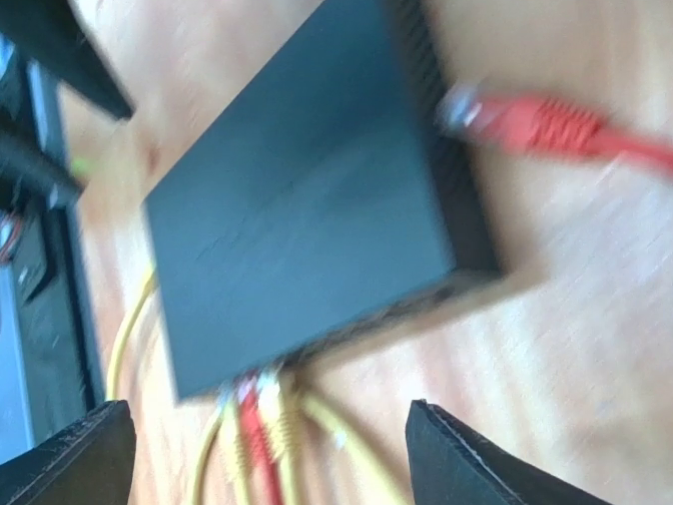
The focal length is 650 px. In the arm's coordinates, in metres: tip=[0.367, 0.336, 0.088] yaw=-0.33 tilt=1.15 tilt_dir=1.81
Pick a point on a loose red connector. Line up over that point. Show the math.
Loose red connector: at (525, 123)
Spot straight below the gripper: (458, 397)
Offset right in the image ≈ 0.026 m
Offset up in the image ≈ 0.075 m
Image right, in the arm's axes = (cos(yaw), sin(yaw)) = (cos(-0.33), sin(-0.33)) = (0.946, -0.324)
Image up, in the arm's axes = (-sin(yaw), cos(yaw)) = (0.324, 0.946)
Move = offset right × image right + offset up × image up = 0.026 × (0.946, -0.324) + 0.075 × (0.324, 0.946) = (0.049, 0.063) m
Goal = tip + move = (0.367, 0.336) + (0.049, 0.063) = (0.416, 0.399) m
Length of the move = √(0.049² + 0.063²) = 0.080 m
Lined up to begin with (within 0.02 m)? 0.080 ≥ 0.02, so no
